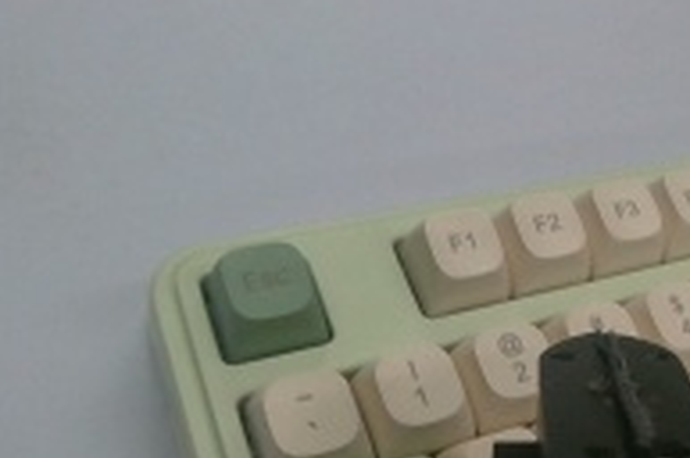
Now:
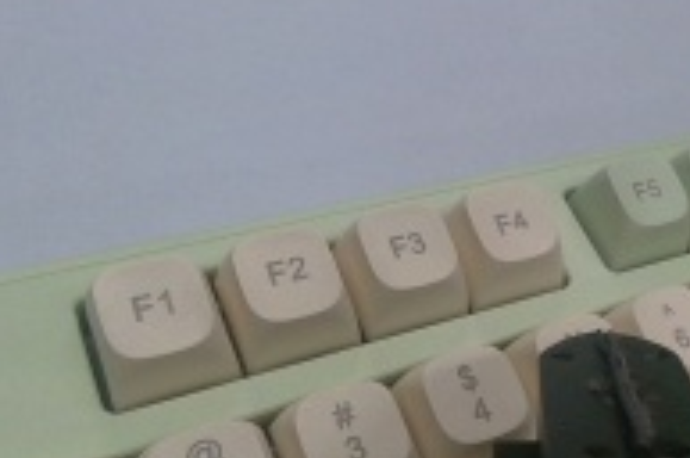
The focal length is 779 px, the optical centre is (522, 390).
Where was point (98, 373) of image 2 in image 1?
[415, 291]
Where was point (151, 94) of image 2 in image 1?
[371, 96]
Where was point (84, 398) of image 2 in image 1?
[408, 308]
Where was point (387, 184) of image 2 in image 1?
[559, 172]
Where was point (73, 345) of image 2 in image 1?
[396, 271]
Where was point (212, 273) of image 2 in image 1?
[497, 221]
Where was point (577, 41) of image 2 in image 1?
out of view
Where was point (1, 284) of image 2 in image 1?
[343, 226]
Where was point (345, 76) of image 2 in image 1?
[516, 86]
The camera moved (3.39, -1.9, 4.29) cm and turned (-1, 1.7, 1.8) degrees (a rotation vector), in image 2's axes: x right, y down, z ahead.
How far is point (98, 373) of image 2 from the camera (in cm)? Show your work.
Match in image 1: (415, 291)
Lens distortion: small
Corrected for the turn = (415, 291) rotated by (1, -1.7, -1.8) degrees = (388, 280)
Parallax in x = 388 - 98 = 290 px
Pixels from centre = 388 - 522 = -134 px
Depth = (focal length × move right - pixels from centre × move ahead) / parallax = (779 × 3.39 - (-134) × 4.29) / 290 = (2640.81 - (-574.86)) / 290 = 3215.67 / 290 = 11.1 cm
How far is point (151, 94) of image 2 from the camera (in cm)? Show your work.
Match in image 1: (371, 96)
Lens distortion: small
Corrected for the turn = (371, 96) rotated by (1, -1.7, -1.8) degrees = (336, 84)
Parallax in x = 336 - 151 = 185 px
Pixels from centre = 336 - 522 = -186 px
Depth = (focal length × move right - pixels from centre × move ahead) / parallax = (779 × 3.39 - (-186) × 4.29) / 185 = (2640.81 - (-797.94)) / 185 = 3438.75 / 185 = 18.6 cm
